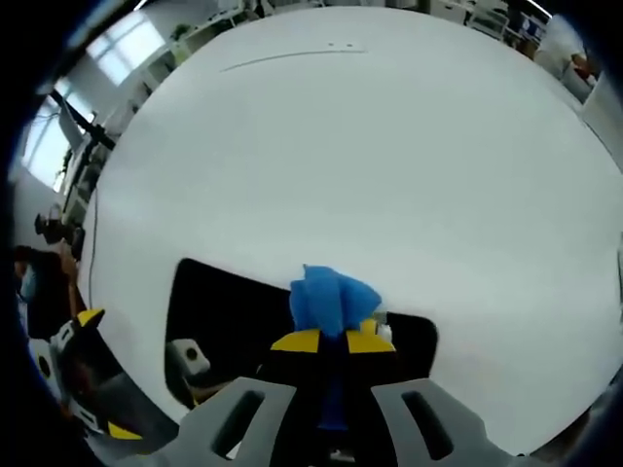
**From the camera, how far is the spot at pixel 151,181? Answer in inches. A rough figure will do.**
~9 in

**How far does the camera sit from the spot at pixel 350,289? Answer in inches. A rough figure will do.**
~5 in

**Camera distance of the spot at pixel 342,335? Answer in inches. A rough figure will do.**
~4 in

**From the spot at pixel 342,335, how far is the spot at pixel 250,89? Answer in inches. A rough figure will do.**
~13 in

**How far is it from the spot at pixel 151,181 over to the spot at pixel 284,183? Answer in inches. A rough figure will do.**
~9 in

